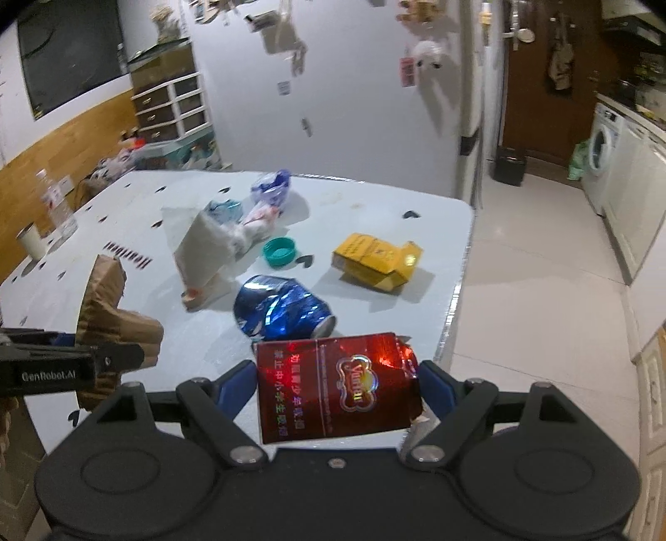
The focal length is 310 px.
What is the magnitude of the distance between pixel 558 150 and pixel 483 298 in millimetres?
2163

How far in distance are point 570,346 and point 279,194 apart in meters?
1.309

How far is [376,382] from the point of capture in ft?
0.394

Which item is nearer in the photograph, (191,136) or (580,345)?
(580,345)

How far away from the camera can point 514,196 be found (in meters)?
1.942

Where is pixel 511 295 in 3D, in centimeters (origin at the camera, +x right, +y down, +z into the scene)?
(81.0, 2.9, 130.7)

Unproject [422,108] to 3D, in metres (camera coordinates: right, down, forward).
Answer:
(0.272, -0.594, 0.868)

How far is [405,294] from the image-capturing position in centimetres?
37.3

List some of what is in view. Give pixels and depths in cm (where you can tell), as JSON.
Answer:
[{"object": "bottle", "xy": [56, 204]}, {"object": "crushed blue can", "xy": [283, 310], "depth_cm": 29.8}, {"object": "red foil packet", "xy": [333, 387], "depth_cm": 11.9}, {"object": "white paper bag", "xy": [204, 254], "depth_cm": 36.4}, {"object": "teal cap", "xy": [280, 251], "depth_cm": 45.1}, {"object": "cup", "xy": [31, 239]}]

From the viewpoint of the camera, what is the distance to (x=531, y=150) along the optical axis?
234.9 centimetres

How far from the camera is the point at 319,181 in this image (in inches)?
24.34

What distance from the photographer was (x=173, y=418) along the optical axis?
0.079 meters

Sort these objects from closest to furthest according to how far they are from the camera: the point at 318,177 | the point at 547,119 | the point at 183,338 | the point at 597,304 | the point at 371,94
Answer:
the point at 183,338, the point at 318,177, the point at 371,94, the point at 597,304, the point at 547,119

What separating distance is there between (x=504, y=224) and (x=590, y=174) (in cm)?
121.5

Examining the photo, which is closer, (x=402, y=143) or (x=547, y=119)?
(x=402, y=143)

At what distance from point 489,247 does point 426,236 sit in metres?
1.327

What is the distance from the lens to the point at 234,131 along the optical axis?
1.270 meters

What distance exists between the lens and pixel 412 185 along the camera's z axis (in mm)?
1092
